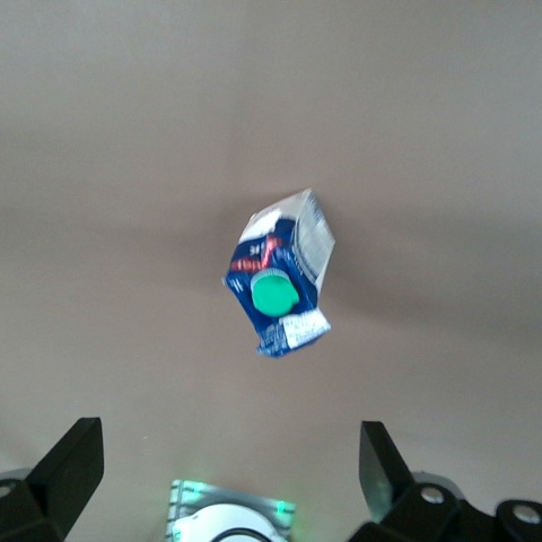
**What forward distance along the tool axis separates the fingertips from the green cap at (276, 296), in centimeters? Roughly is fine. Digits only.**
16

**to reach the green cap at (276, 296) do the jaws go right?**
Yes

